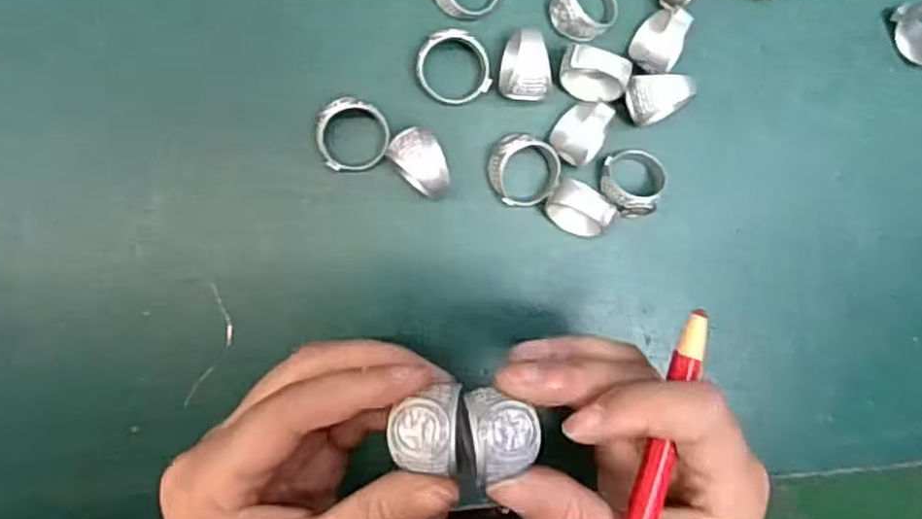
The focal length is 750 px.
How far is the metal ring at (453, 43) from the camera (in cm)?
28.3
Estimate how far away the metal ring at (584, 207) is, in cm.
28.4
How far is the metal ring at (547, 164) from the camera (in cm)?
28.7
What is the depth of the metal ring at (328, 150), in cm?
27.7
